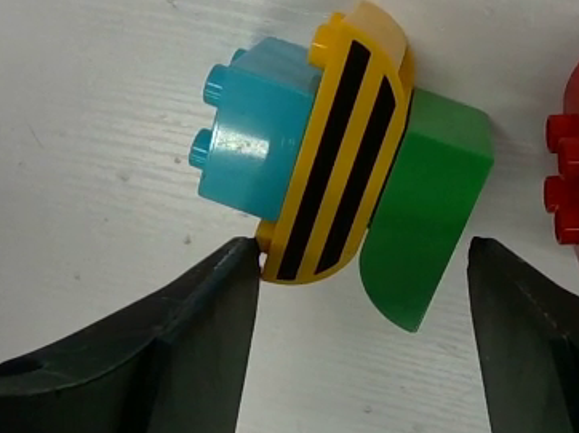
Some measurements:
Which way should the wrist camera pan, left or right, to push the rounded green brick at pixel (429,197) out of the image soonest?
left
Facing the camera, which way do I nudge the rounded yellow brick at pixel (343,150) so it gets nearer the cyan brick at pixel (245,144), my left or right?
right
If the cyan brick at pixel (245,144) and the rounded green brick at pixel (429,197) were both pushed rightward across the camera's view, which of the rounded green brick at pixel (429,197) or the cyan brick at pixel (245,144) would be in the lead?
the rounded green brick
